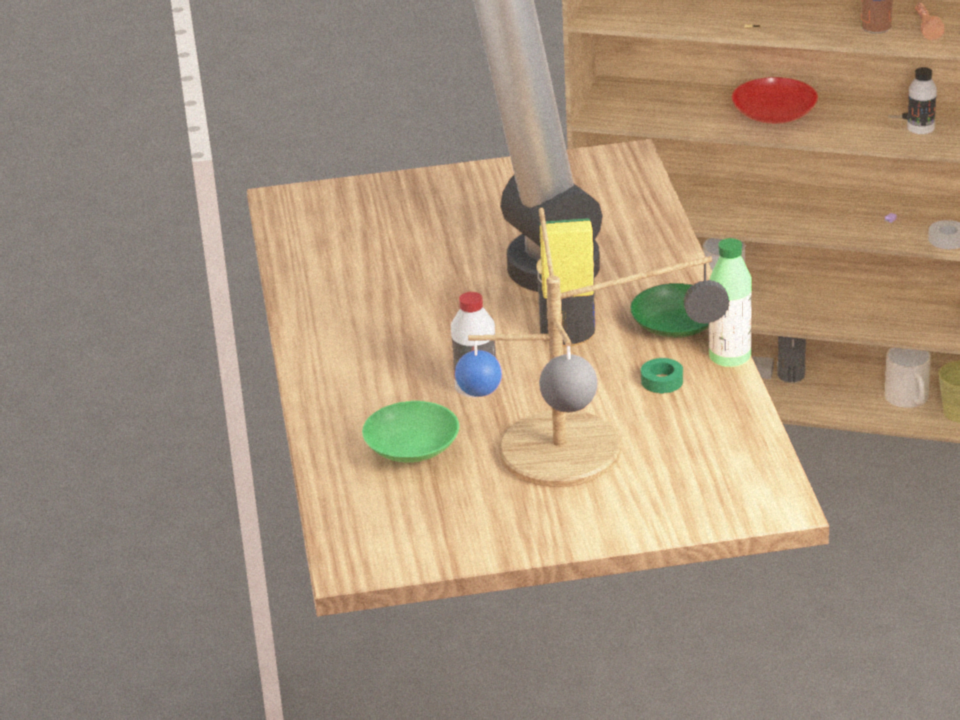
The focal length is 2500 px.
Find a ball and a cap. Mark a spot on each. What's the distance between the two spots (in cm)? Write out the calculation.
Ball: at (478, 374), depth ~ 300.6 cm
Cap: at (706, 301), depth ~ 298.7 cm
Gap in the image plane ~ 28.6 cm
Depth gap = 300.6 - 298.7 = 1.9 cm
Total distance = sqrt(gap in the image plane**2 + depth gap**2) = sqrt(28.6**2 + 1.9**2) = 28.7 cm
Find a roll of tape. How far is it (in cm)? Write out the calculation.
Location: (662, 381)
Edges: (641, 376), (683, 376)
Size in pixels = 683 - 641 = 42 px
Physical size ~ 5.4 cm
Distance from the camera = focal length * physical size / size in pixels = 2500 * 5.4 / 42 = 321.4 cm
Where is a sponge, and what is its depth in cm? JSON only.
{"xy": [568, 254], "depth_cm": 306.3}
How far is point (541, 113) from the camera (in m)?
3.28
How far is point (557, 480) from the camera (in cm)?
303.9
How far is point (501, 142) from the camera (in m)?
5.70
